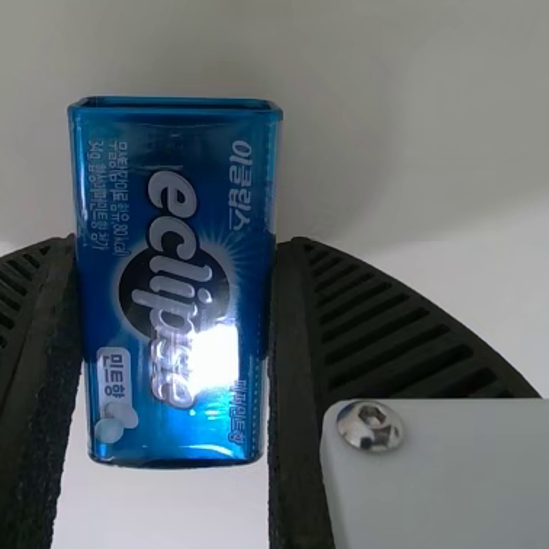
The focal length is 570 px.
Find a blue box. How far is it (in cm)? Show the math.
Pixel: (175, 175)
Endpoints: (79, 281), (269, 281)
Size in pixels = 269 - 79 = 190 px
Actual size ~ 3.6 cm
Depth = focal length * actual size / size in pixels = 570 * 3.6 / 190 = 10.8 cm
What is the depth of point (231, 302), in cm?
10.8
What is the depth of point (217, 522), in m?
0.174
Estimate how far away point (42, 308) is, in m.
0.094
